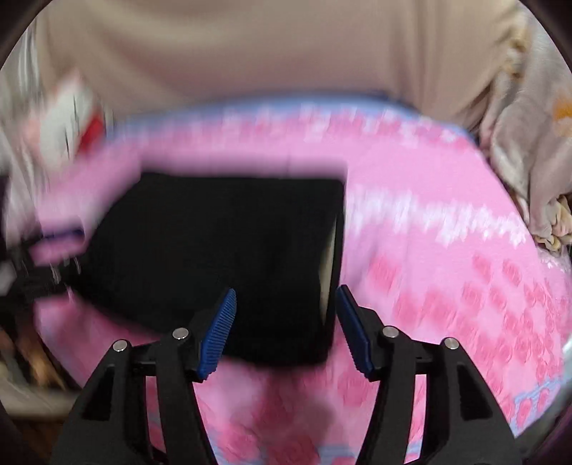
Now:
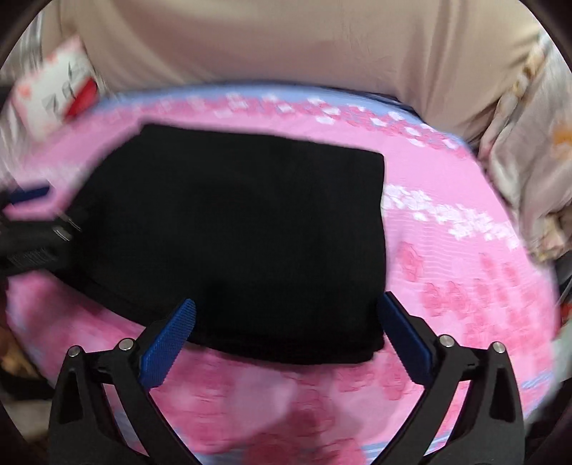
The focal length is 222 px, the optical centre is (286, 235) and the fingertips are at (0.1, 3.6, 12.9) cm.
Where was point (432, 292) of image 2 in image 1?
[409, 300]
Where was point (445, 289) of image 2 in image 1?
[426, 296]
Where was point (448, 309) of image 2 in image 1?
[427, 317]
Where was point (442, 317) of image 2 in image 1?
[419, 326]
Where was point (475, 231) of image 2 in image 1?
[469, 229]
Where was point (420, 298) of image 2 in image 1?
[395, 306]
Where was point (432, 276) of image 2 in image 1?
[411, 282]
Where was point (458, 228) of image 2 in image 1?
[449, 228]
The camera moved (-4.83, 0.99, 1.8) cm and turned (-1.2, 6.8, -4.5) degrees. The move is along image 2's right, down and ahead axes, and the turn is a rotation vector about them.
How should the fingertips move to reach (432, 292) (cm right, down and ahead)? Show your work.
Match in image 1: (409, 300)
Lens distortion: too large to triangulate
Depth ≈ 16.5 cm
Right of the camera ≈ 13.3 cm
Down from the camera ≈ 5.2 cm
From the fingertips = (right, down, depth) - fingertips = (13.3, 5.2, 16.5) - (0.1, 3.6, 12.9) = (13.2, 1.6, 3.6) cm
Between the fingers? no
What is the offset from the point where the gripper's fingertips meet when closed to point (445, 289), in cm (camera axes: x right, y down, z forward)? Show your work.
Match in image 1: (426, 296)
Lens distortion: too large to triangulate
Depth ≈ 16.6 cm
Right of the camera ≈ 15.1 cm
Down from the camera ≈ 5.1 cm
From the fingertips = (right, down, depth) - fingertips = (15.1, 5.1, 16.6) - (0.1, 3.6, 12.9) = (15.0, 1.5, 3.7) cm
Between the fingers? no
